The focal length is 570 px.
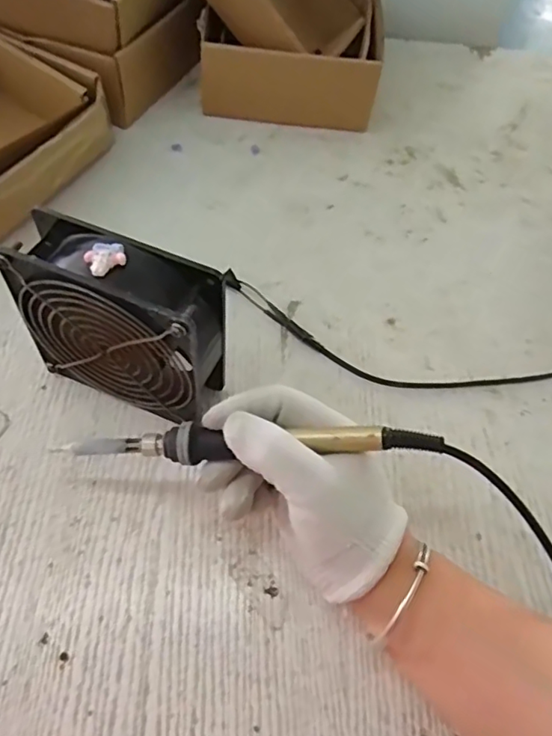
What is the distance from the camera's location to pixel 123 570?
33.0cm

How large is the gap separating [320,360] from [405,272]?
12.1 centimetres

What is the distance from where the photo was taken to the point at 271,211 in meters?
0.507

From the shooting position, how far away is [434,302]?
18.07 inches

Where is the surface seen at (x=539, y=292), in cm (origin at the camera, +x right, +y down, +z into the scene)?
(22.0, -6.3, 47.3)

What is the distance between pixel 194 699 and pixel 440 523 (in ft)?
0.579

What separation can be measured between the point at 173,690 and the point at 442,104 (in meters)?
0.600

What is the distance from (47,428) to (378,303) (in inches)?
10.41

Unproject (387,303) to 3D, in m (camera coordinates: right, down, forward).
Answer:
(0.090, -0.052, 0.457)

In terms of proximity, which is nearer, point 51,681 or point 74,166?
point 51,681

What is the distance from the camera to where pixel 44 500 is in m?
0.349

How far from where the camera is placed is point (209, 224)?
493 mm

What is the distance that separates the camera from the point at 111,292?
0.289 metres

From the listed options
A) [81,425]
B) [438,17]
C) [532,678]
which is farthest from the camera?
[438,17]

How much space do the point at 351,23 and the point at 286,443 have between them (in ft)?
1.797

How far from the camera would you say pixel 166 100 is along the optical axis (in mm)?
591

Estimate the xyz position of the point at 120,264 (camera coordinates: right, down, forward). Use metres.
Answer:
(-0.082, -0.055, 0.300)

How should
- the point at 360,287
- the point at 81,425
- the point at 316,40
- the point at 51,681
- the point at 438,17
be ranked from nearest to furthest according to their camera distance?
the point at 51,681, the point at 81,425, the point at 360,287, the point at 316,40, the point at 438,17

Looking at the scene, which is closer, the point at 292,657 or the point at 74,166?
the point at 292,657

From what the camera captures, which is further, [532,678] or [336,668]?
[336,668]

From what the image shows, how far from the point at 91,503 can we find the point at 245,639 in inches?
4.85

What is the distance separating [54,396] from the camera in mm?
390

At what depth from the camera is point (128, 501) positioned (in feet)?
1.157
